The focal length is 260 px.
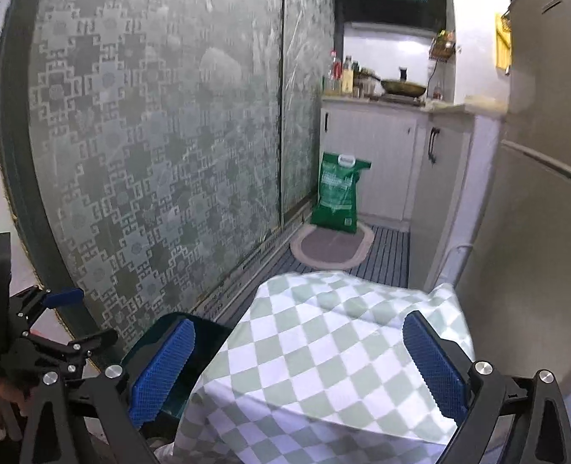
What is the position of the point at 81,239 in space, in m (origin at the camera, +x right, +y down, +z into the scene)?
(-0.379, 0.011, 0.371)

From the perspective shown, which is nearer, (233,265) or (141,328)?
(141,328)

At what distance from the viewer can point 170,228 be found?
0.592 meters

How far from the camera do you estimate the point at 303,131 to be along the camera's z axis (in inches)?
52.00

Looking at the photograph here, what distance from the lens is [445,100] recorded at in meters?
1.241

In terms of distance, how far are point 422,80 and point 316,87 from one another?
775 millimetres

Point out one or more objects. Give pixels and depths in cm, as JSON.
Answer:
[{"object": "green-and-white checked cloth", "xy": [341, 361], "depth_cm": 24.6}]

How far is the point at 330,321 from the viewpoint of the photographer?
296 mm

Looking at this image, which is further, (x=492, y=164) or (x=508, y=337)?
(x=492, y=164)

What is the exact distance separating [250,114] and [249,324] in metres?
0.713

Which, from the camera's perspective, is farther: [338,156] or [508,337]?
[338,156]

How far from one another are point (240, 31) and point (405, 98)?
0.943 metres

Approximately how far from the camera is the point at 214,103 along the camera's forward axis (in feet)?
2.061

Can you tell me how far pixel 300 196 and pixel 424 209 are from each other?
2.419 ft

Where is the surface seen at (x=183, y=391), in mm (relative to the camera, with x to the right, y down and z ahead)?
(-285, 433, 572)

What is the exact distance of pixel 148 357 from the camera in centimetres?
7.6

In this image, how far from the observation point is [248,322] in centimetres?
28.8

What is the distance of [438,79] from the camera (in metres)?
1.309
